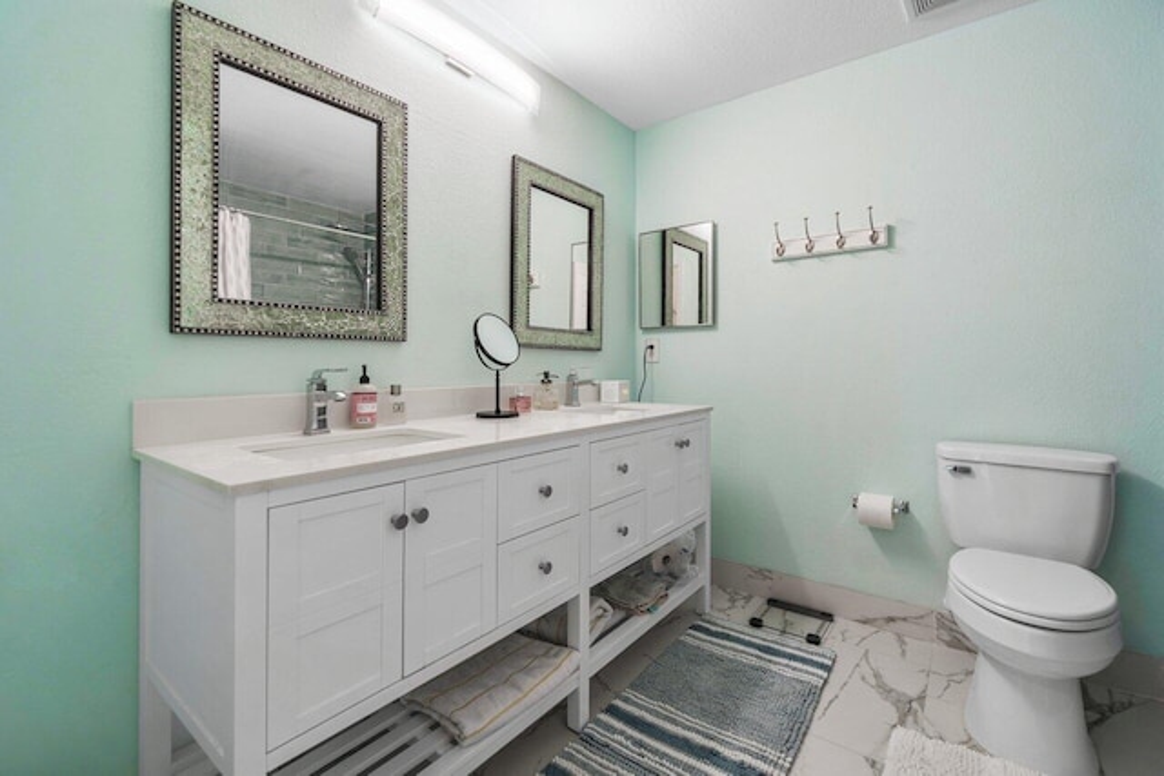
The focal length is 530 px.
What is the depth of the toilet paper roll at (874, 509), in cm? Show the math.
Endpoints: (854, 507), (894, 507)
Actual span ≈ 15.6 cm
Span in the image = 894 − 854 = 40 px
Distance from the camera = focal length × actual span / span in the image = 530 × 15.6 / 40 = 206.7 cm
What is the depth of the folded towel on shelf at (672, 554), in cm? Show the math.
Endpoints: (680, 536), (680, 580)
Actual span ≈ 19.2 cm
Span in the image = 580 − 536 = 44 px
Distance from the camera = focal length × actual span / span in the image = 530 × 19.2 / 44 = 231.3 cm
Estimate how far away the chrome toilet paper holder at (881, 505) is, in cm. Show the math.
Endpoints: (851, 507), (910, 507)
Actual span ≈ 22.6 cm
Span in the image = 910 − 851 = 59 px
Distance from the camera = focal length × actual span / span in the image = 530 × 22.6 / 59 = 203.0 cm
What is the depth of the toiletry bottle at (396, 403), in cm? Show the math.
Endpoints: (396, 383), (396, 424)
Actual span ≈ 12.1 cm
Span in the image = 424 − 383 = 41 px
Distance from the camera = focal length × actual span / span in the image = 530 × 12.1 / 41 = 156.4 cm
